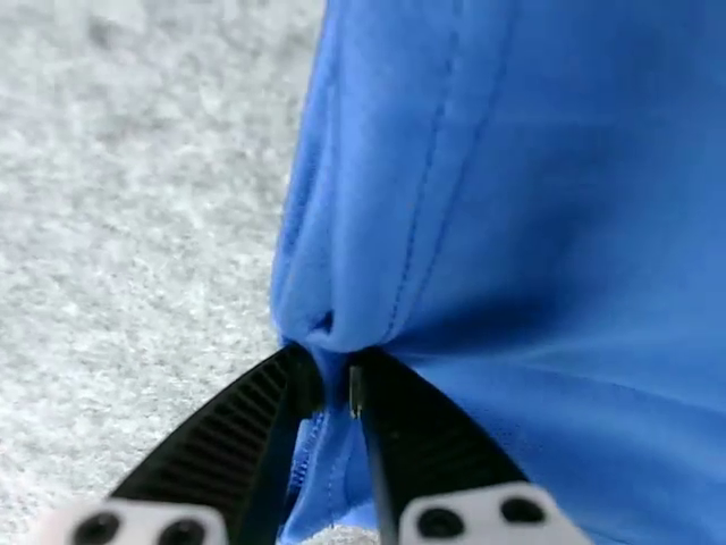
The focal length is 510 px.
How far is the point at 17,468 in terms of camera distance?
0.151 meters

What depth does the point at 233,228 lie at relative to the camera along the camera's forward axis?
8.2 cm

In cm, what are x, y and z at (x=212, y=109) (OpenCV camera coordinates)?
(-1.8, -2.1, 6.8)

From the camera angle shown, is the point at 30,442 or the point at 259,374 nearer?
the point at 259,374

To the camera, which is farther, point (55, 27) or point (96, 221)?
point (96, 221)

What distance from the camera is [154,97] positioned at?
67 mm

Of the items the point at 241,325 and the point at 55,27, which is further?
the point at 241,325

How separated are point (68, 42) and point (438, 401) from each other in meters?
0.085

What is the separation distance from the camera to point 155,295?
0.094 m

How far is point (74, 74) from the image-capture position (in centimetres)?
6.5

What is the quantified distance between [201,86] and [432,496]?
6.8cm

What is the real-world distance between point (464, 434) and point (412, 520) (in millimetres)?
25

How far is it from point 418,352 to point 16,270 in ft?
0.281

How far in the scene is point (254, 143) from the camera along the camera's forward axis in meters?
0.071

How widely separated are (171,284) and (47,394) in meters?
0.055

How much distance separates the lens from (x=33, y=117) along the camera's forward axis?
70 mm

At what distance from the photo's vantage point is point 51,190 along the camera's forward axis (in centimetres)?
7.8

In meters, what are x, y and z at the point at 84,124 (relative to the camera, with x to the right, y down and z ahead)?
(-0.036, -0.019, 0.070)

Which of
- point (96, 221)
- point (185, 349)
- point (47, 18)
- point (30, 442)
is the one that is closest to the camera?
point (47, 18)

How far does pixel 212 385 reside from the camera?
0.376 ft

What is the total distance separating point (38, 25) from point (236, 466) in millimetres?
70

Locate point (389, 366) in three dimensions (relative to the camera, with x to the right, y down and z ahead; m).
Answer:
(0.009, 0.022, 0.117)

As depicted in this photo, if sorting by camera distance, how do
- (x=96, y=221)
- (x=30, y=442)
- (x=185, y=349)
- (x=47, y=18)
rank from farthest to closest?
(x=30, y=442) → (x=185, y=349) → (x=96, y=221) → (x=47, y=18)
